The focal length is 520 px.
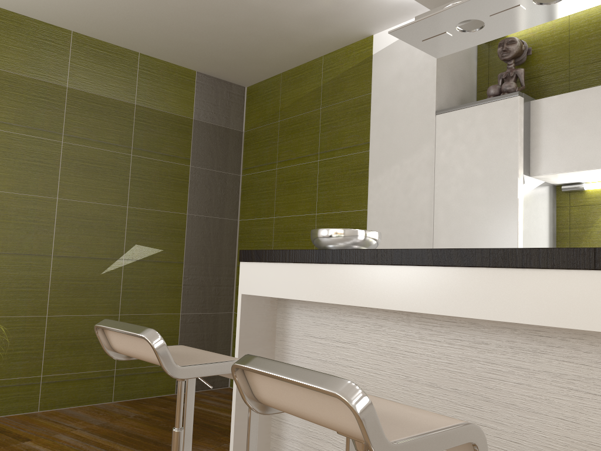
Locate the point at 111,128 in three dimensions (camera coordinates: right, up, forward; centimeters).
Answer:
(-146, 75, 403)

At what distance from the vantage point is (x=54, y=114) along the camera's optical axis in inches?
148

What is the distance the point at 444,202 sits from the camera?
3136 mm

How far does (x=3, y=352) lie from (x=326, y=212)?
2413 millimetres

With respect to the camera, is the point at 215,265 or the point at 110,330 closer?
the point at 110,330

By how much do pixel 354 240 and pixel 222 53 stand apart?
2.59 metres

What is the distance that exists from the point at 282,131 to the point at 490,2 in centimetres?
275

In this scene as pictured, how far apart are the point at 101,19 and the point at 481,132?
269cm

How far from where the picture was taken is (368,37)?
374 cm

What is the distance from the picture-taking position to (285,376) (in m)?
1.02

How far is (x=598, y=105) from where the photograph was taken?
2649 mm

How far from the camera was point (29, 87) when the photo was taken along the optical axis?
3.66m

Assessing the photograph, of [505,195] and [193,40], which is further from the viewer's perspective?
[193,40]

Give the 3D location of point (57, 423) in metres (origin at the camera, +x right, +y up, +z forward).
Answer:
(-1.58, -1.29, 3.39)

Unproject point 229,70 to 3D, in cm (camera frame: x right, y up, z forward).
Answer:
(-61, 134, 448)

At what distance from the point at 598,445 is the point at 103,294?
3434 mm

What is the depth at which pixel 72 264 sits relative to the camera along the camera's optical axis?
380 centimetres

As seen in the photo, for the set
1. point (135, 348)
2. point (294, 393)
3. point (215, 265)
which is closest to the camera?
point (294, 393)

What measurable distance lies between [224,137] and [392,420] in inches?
153

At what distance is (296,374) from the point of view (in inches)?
39.9

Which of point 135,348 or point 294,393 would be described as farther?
point 135,348

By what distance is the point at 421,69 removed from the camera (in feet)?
11.0

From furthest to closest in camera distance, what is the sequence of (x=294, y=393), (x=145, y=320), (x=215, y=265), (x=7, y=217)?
(x=215, y=265) > (x=145, y=320) > (x=7, y=217) > (x=294, y=393)
